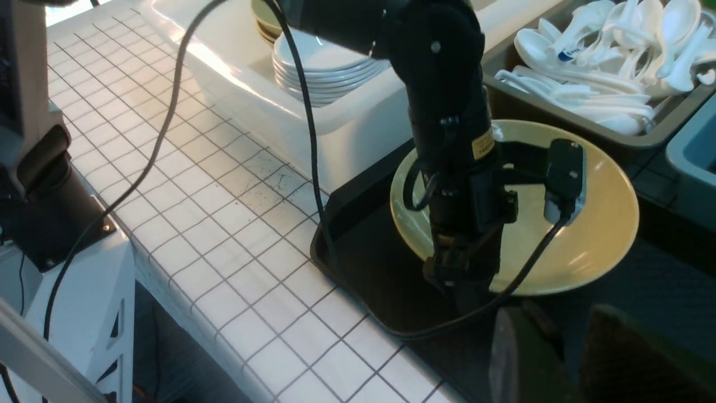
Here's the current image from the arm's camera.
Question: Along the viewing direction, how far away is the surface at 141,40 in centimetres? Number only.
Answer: 98.4

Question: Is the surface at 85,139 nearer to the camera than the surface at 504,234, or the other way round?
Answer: surface at 504,234

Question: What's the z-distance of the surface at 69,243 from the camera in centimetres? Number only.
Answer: 57.0

